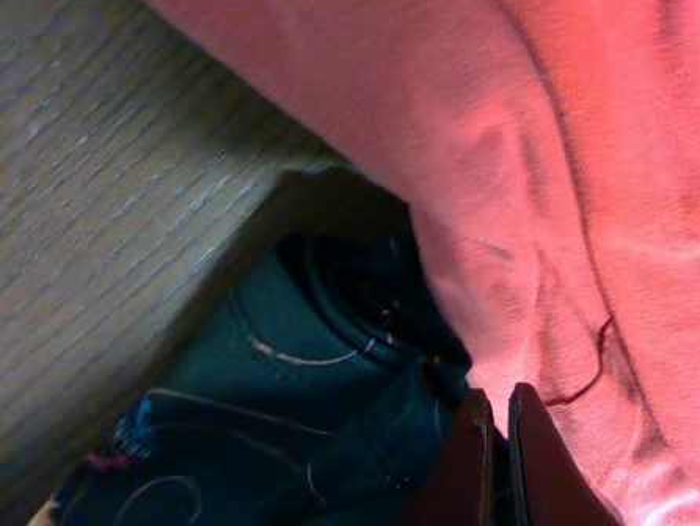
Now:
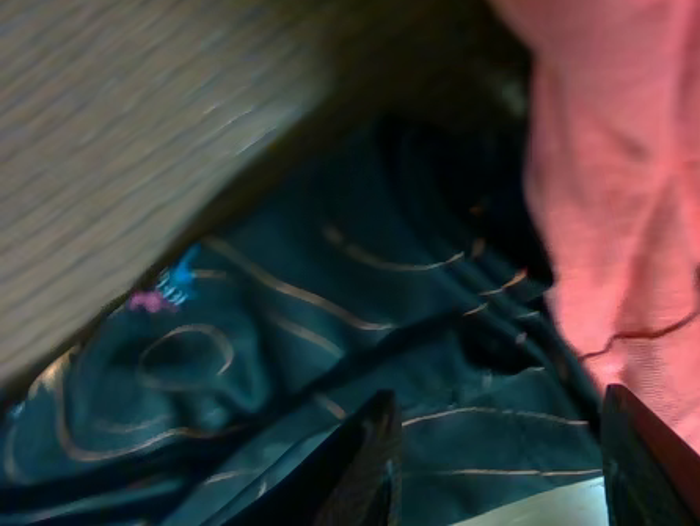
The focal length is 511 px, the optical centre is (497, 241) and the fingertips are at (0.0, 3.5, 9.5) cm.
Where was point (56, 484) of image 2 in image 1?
out of view
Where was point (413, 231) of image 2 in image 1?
[333, 332]
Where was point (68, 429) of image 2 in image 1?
out of view
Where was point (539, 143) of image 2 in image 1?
[425, 257]
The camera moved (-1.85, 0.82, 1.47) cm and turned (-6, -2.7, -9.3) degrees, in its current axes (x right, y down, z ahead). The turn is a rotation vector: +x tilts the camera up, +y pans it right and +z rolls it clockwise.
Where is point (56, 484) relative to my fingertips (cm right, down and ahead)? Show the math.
In image 1: out of view, so can't triangulate
Depth ≈ 14.4 cm
Right of the camera ≈ -12.6 cm
Down from the camera ≈ 6.9 cm
From the fingertips = (right, down, depth) - fingertips = (-12.6, 6.9, 14.4) - (0.0, 3.5, 9.5) = (-12.6, 3.4, 4.9) cm
Is that point where the fingertips would close? no
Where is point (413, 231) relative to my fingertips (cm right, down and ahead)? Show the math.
In image 1: (333, 332)
Lens distortion: small
With the camera's turn undone = (333, 332) rotated by (6, 2.7, 9.3) degrees = (353, 252)
Shift in x = 353 - 413 = -60 px
Pixels from centre = 353 - 497 = -144 px
Depth = (focal length · move right - pixels from centre · move ahead) / shift = (511 · (-1.85) - (-144) · 1.47) / (-60) = (-945.35 - (-211.68)) / (-60) = -733.67 / (-60) = 12.2 cm
Right of the camera = (x - centre x) · depth / focal length = (413 - 497) · 12.2 / 511 = -2.0 cm
Down from the camera = (y - centre y) · depth / focal length = (231 - 241) · 12.2 / 511 = -0.2 cm
From the fingertips = (right, down, depth) - fingertips = (-2.0, -0.2, 12.2) - (0.0, 3.5, 9.5) = (-2.0, -3.7, 2.7) cm
Is that point where the fingertips would close? no
